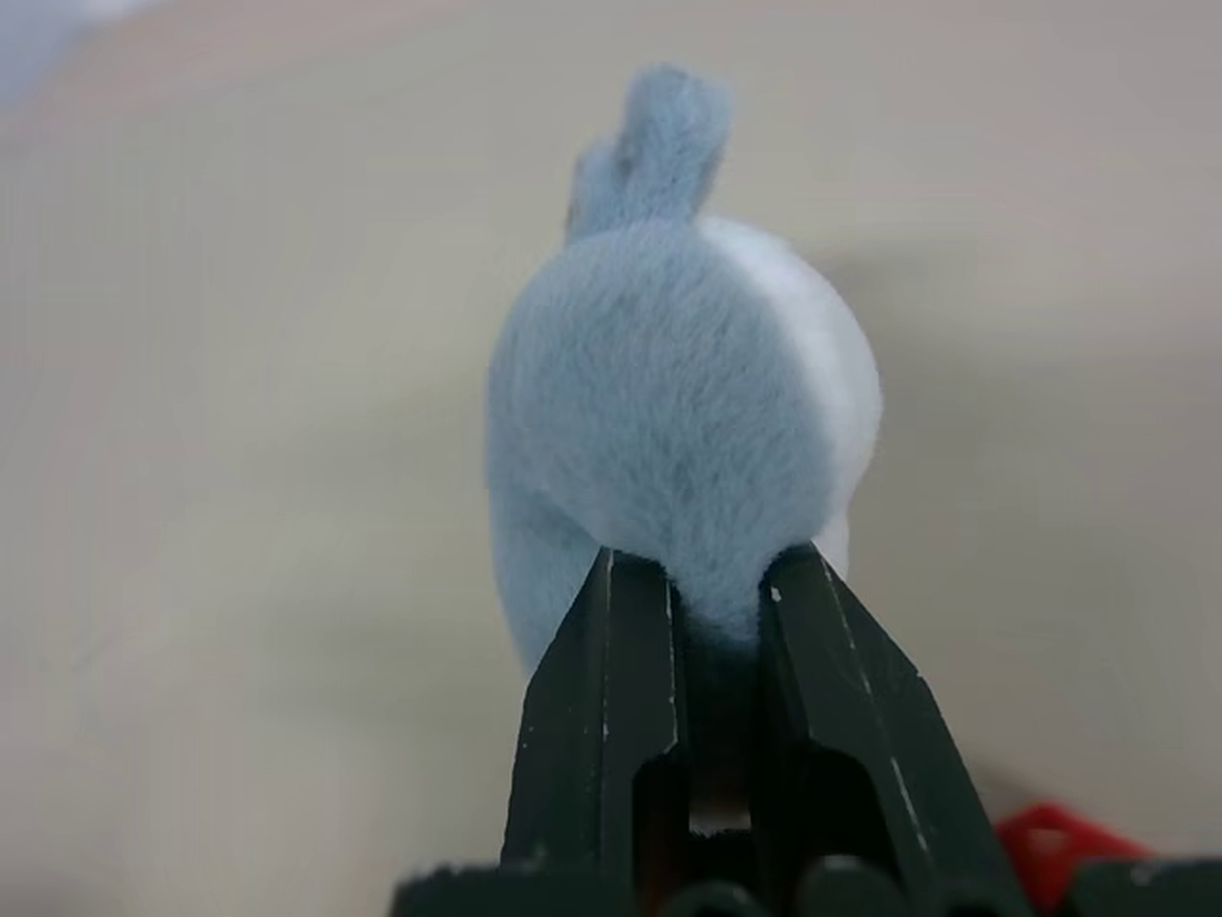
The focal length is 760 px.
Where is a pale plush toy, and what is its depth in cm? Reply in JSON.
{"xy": [684, 400], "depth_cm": 7.4}
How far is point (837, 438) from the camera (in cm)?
7.5
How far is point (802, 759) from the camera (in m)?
0.061
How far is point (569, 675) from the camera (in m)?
0.065
